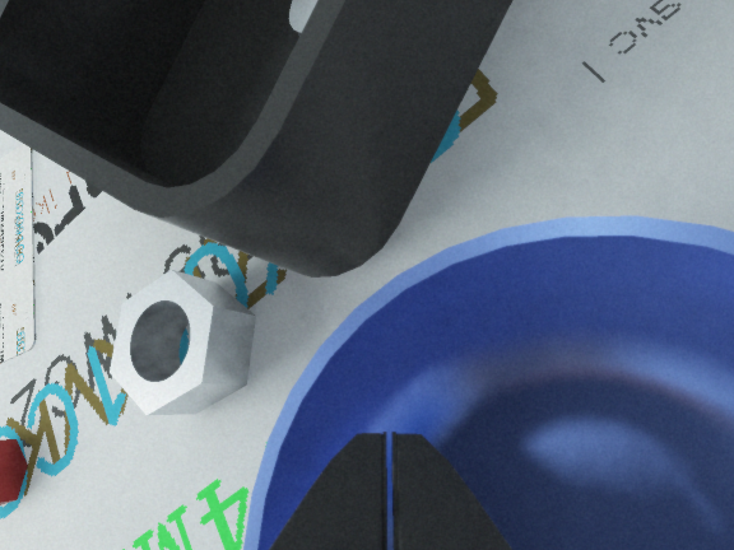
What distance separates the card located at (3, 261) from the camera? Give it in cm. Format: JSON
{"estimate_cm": 20.1}
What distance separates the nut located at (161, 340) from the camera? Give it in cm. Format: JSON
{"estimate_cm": 14.8}
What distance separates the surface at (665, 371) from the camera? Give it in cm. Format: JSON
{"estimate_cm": 9.1}
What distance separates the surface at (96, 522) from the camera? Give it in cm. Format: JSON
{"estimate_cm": 15.3}
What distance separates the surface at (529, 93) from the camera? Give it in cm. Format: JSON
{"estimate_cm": 12.2}
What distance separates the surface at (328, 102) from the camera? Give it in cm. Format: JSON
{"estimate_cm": 9.2}
